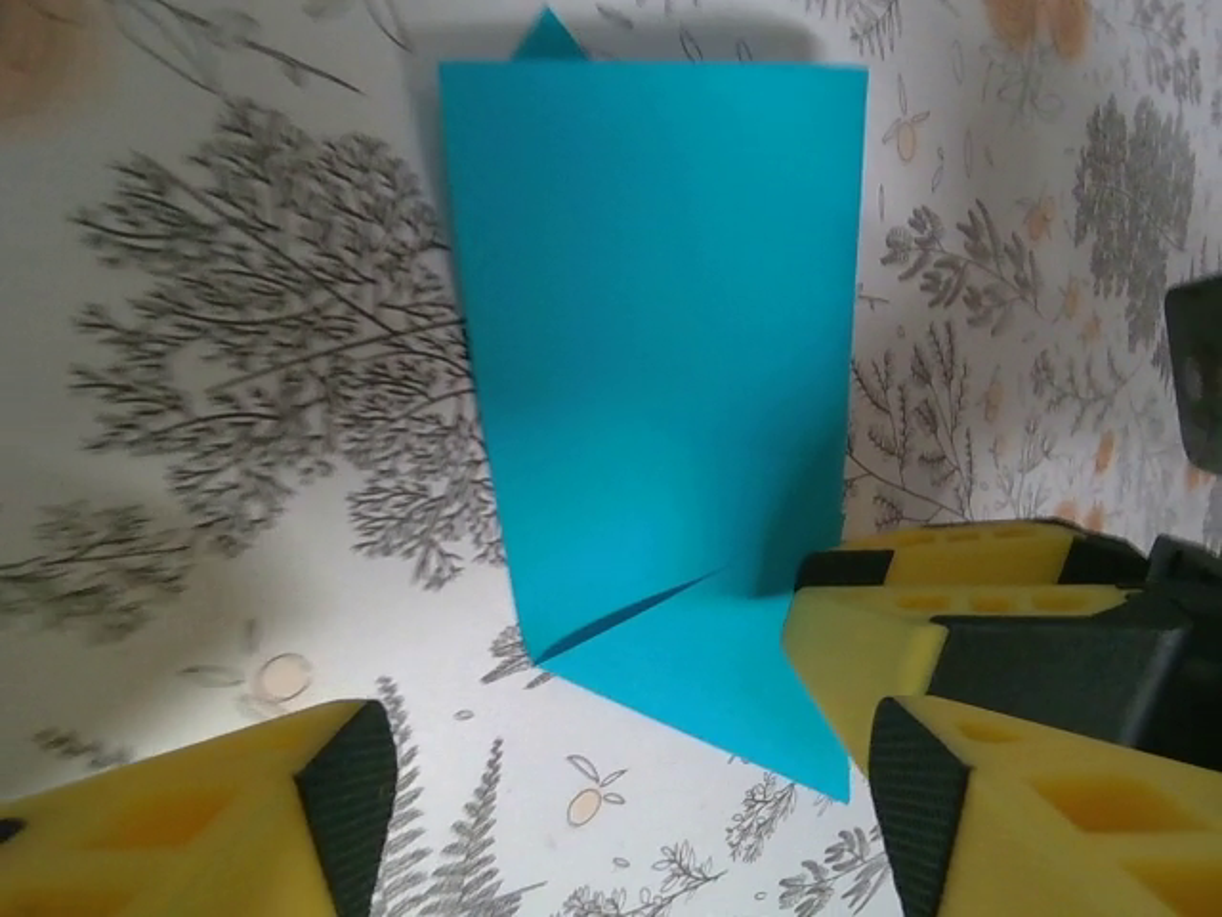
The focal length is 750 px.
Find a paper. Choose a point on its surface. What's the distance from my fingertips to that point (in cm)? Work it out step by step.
Where the fingertips would meet: pixel (631, 732), depth ≈ 9.4 cm
Paper: pixel (655, 214), depth ≈ 13.7 cm
Ahead = object depth − fingertip depth = 13.7 − 9.4 = 4.3 cm
Right of the fingertips ≈ 0.5 cm
Down from the fingertips ≈ -7.9 cm
Straight-line distance = √(ahead² + right² + down²) = √(4.3² + 0.5² + (-7.9)²) = 9.0 cm
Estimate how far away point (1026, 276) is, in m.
0.252
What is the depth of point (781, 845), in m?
0.207
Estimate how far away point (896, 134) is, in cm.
18.9
